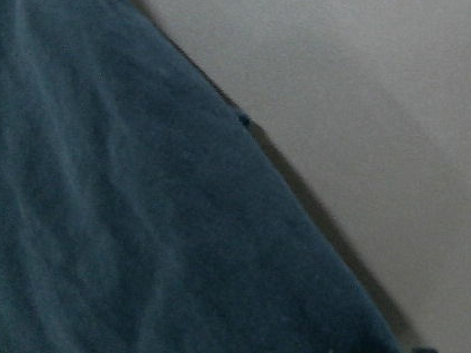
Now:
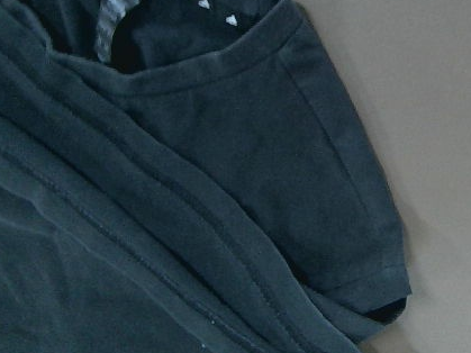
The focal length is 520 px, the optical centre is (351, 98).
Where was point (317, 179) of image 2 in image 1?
out of view
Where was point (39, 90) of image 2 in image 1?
out of view
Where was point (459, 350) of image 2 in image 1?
out of view
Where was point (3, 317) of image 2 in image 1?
out of view
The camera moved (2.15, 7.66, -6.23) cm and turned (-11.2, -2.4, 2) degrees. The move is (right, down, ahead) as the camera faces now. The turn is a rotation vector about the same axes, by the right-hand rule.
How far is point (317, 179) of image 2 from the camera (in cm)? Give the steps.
Match in image 1: out of view, so can't triangulate
Depth ≈ 26.5 cm
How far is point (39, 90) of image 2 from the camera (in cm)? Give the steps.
Match in image 1: out of view, so can't triangulate
Depth ≈ 29.4 cm
